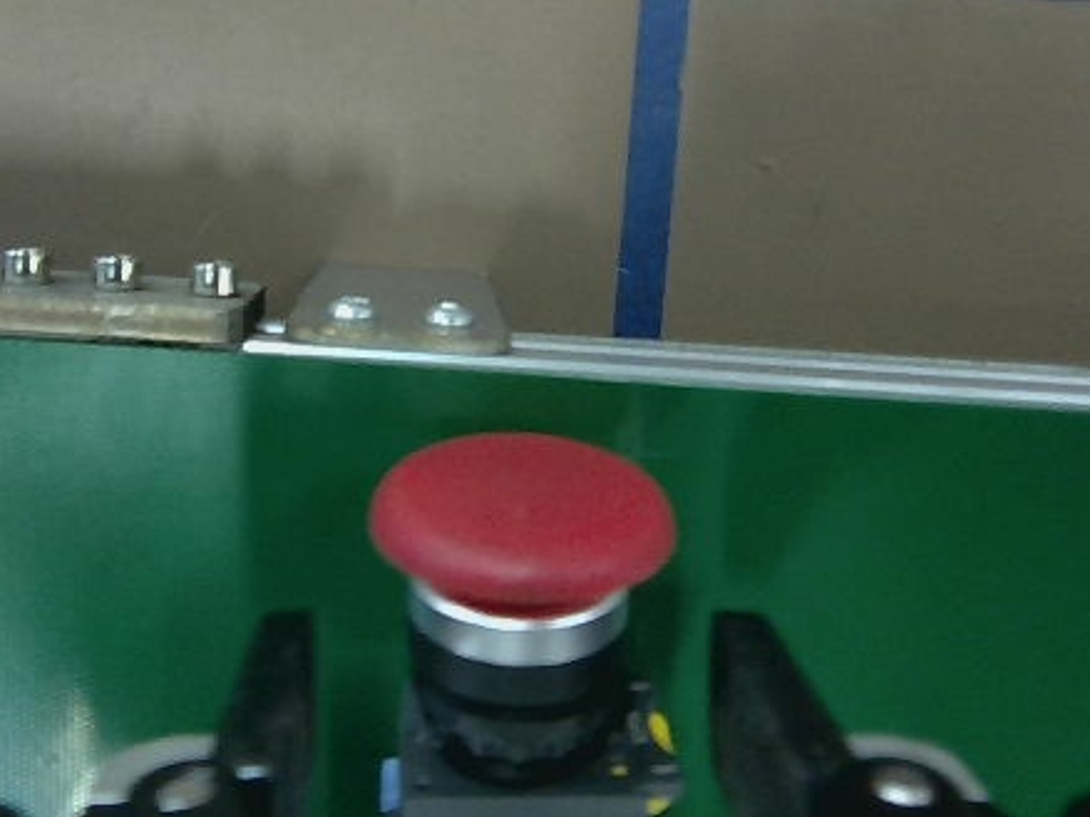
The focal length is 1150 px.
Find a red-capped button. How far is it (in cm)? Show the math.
Pixel: (522, 525)
Endpoints: (371, 523), (674, 523)
Span in the image = 674 - 371 = 303 px
Physical span ≈ 4.1 cm
Depth = focal length × physical span / span in the image = 1150 × 4.1 / 303 = 15.6 cm
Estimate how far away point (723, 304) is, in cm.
23.9
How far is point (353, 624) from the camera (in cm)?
17.6
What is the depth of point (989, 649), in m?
0.177
